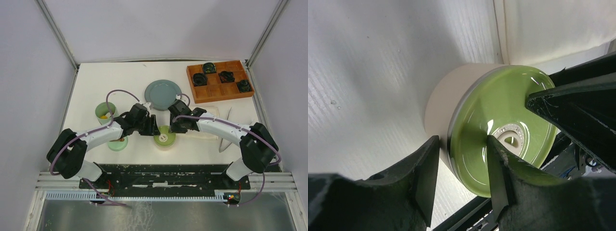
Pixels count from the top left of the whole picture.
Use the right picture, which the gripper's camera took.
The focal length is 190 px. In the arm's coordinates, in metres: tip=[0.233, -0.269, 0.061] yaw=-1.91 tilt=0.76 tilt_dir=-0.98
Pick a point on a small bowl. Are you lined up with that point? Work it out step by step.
Small bowl: pixel (440, 96)
Spot straight below the gripper: (461, 139)
Error right in the image ≈ -0.005 m
Error up in the image ≈ 0.030 m
Image right, in the arm's axes = (cos(yaw), sin(yaw)) = (cos(-1.91), sin(-1.91)) = (-0.333, -0.943)
Image up, in the arm's axes = (-sin(yaw), cos(yaw)) = (0.943, -0.333)
Move = error right × image right + error up × image up = -0.005 × (-0.333, -0.943) + 0.030 × (0.943, -0.333) = (0.030, -0.005) m
Goal = tip + move = (0.233, -0.269) + (0.030, -0.005) = (0.263, -0.274) m
Length of the move = √(0.030² + (-0.005)²) = 0.030 m
Lined up (within 0.02 m)? 0.030 ≥ 0.02, so no
